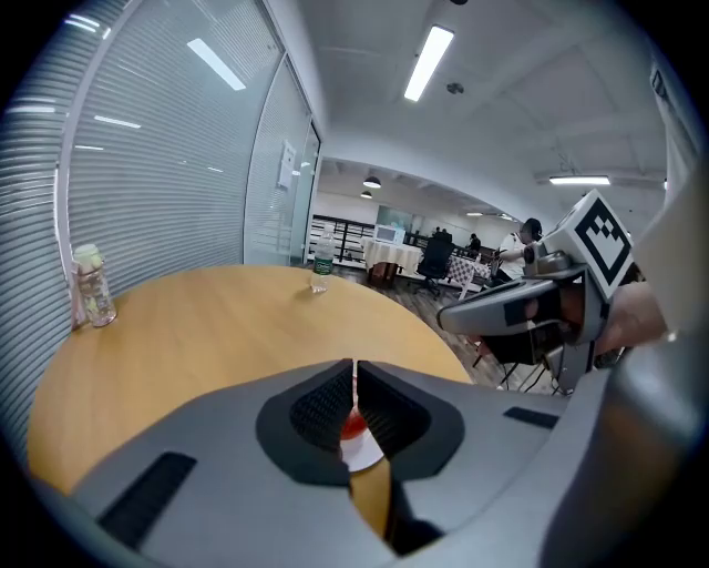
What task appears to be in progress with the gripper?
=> Handling a small object at the table
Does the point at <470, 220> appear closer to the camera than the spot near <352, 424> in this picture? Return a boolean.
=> false
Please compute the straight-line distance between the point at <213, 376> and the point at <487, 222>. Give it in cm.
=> 648cm
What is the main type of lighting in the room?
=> Bright artificial ceiling lights
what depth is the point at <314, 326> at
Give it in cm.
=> 39cm
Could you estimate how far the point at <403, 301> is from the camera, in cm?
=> 245cm
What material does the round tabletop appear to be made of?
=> Wood or wood laminate
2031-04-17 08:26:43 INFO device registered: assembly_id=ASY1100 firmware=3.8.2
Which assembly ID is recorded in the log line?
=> The assembly ID recorded in the log line is ASY1100.
